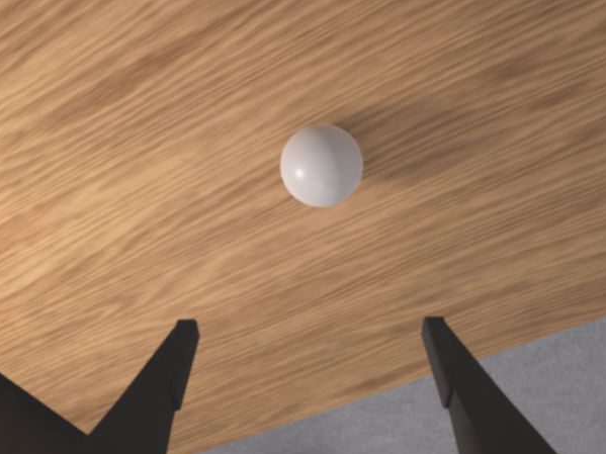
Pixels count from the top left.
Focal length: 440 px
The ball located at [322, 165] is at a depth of 32.1 cm.
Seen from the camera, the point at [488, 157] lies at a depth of 38.9 cm.
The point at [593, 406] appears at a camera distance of 174.4 cm.
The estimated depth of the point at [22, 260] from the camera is 44.2 cm.
